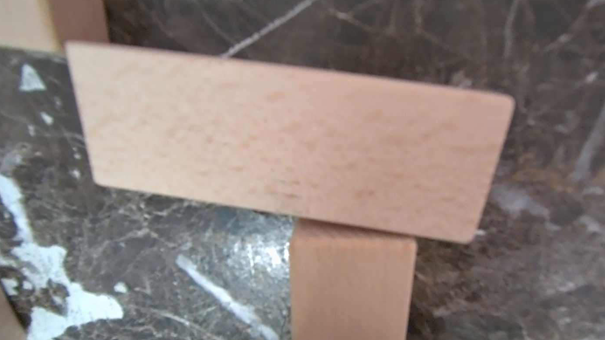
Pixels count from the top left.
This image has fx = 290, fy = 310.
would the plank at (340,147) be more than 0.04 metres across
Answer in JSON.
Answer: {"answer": false}
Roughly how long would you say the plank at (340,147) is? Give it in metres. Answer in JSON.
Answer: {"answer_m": 0.089}
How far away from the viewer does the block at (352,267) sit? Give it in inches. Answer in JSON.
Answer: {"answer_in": 2.7}
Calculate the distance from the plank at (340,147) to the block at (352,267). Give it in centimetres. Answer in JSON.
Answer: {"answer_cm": 2.6}
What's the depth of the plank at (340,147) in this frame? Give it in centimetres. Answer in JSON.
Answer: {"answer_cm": 6.1}
